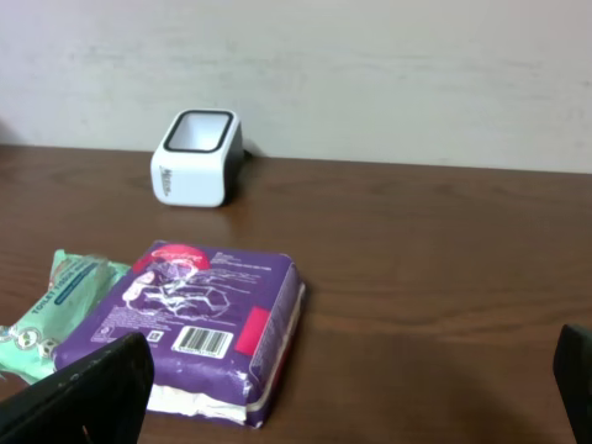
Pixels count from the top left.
[INFO] the barcode seen at (200, 341) left-right relation to gripper: left
[INFO] nearest to gripper (the packet seen at (14, 347) | the purple pack seen at (209, 300)): the purple pack
